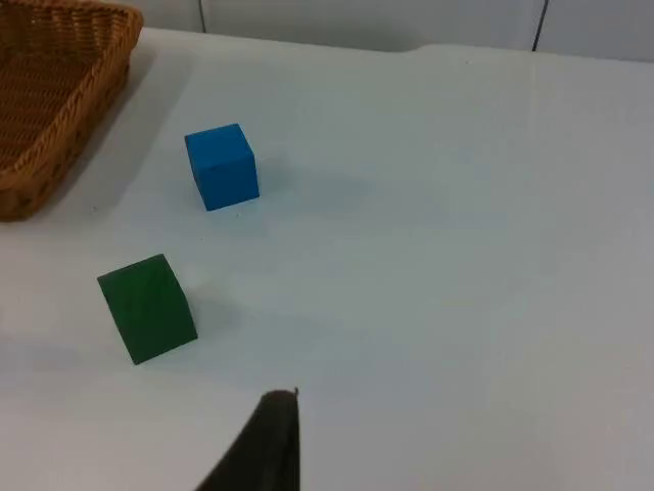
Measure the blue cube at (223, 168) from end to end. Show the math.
Real size ~ 6.7 cm
Opposite edges: (214, 129), (233, 204)
Size in the image = sqrt((233 - 214)**2 + (204 - 129)**2) = 77 px
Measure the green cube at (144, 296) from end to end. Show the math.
Real size ~ 6.7 cm
Opposite edges: (131, 265), (167, 350)
Size in the image = sqrt((167 - 131)**2 + (350 - 265)**2) = 92 px
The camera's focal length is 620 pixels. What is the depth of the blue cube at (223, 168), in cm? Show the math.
Distance = focal length * real size / size in the image = 620 * 6.7 / 77 = 53.9 cm
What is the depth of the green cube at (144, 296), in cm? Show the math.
Distance = focal length * real size / size in the image = 620 * 6.7 / 92 = 45.2 cm
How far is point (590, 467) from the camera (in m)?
0.400
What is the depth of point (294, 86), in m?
0.681
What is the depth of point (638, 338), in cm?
46.4
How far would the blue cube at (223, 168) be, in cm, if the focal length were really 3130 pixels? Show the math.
Distance = focal length * real size / size in the image = 3130 * 6.7 / 77 = 272.4 cm
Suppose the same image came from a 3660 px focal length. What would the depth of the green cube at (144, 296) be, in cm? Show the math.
Distance = focal length * real size / size in the image = 3660 * 6.7 / 92 = 266.5 cm
